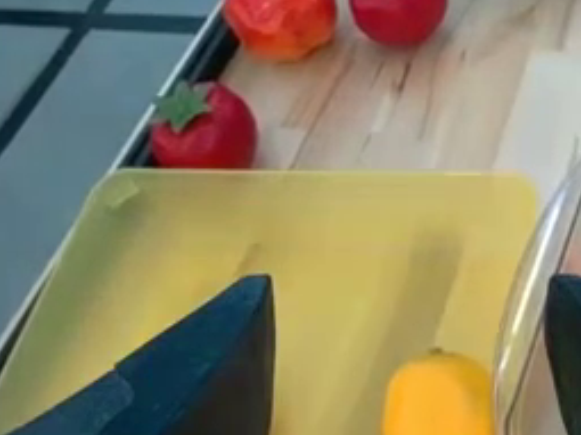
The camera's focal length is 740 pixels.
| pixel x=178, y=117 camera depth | 45.7 cm |
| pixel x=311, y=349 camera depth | 40.9 cm |
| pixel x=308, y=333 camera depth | 41.5 cm |
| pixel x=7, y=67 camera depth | 221.4 cm |
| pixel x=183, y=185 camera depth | 43.9 cm |
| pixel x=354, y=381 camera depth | 39.0 cm |
